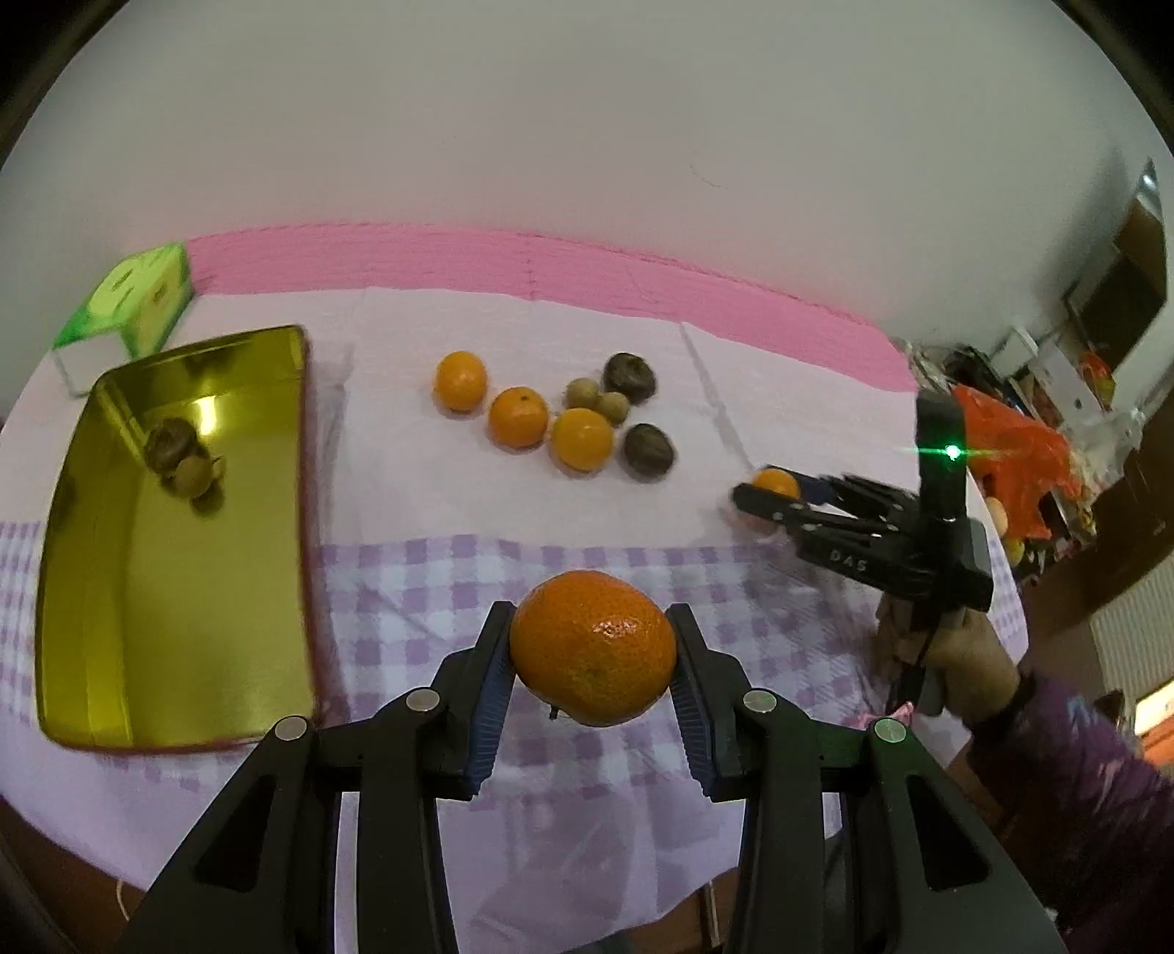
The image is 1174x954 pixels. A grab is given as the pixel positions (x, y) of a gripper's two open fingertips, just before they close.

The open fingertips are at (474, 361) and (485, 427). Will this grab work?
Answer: No

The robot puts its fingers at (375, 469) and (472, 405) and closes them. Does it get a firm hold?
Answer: No

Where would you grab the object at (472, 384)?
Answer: [[417, 422], [498, 367]]

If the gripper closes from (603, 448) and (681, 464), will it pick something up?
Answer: No

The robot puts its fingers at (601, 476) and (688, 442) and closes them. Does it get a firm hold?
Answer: No

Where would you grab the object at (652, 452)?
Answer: [[643, 414], [653, 509]]

